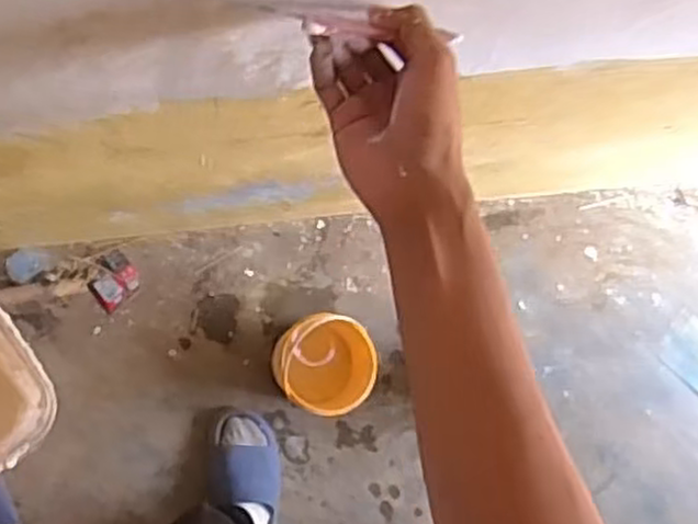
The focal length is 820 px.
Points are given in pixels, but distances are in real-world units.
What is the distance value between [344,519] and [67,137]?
0.939 metres

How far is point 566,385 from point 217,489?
2.208 feet

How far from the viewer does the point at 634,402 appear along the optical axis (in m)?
1.624

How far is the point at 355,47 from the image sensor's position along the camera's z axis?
515mm

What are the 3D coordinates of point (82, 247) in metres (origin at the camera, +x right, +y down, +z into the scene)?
(-0.468, -0.025, 1.392)

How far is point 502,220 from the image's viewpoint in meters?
1.587

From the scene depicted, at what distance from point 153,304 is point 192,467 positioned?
0.295m

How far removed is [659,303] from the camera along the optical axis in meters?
1.646

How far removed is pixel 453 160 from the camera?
1.469 ft

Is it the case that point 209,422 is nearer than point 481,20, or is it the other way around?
point 481,20

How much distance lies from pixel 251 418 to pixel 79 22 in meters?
1.012

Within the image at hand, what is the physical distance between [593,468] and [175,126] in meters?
1.173

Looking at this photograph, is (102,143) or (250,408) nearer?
(102,143)

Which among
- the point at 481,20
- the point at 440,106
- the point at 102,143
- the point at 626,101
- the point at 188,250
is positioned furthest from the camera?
the point at 188,250

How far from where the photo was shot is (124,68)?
0.606 m

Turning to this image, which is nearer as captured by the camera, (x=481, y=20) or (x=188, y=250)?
(x=481, y=20)

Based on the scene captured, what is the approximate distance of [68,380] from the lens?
142.5cm

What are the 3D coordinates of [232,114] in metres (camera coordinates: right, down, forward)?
(-0.113, -0.142, 0.770)

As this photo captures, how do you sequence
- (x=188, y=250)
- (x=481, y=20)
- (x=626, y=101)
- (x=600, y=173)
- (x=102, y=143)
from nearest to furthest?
(x=481, y=20), (x=102, y=143), (x=626, y=101), (x=188, y=250), (x=600, y=173)

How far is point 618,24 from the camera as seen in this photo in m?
0.692

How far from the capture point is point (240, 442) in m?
1.413

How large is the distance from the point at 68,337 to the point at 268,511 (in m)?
0.454

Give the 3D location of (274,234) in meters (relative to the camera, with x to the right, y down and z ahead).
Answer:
(-0.138, -0.052, 1.493)
